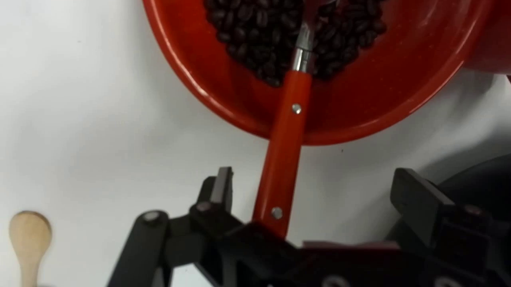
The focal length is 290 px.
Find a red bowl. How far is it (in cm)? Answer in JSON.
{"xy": [385, 85], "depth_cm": 15.5}
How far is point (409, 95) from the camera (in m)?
0.14
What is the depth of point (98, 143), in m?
0.21
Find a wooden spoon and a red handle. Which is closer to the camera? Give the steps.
Wooden spoon: at (29, 228), depth ≈ 22.4 cm
Red handle: at (276, 191), depth ≈ 11.7 cm
Depths: 11.7 < 22.4
Closer to the camera: red handle
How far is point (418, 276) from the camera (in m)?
0.08
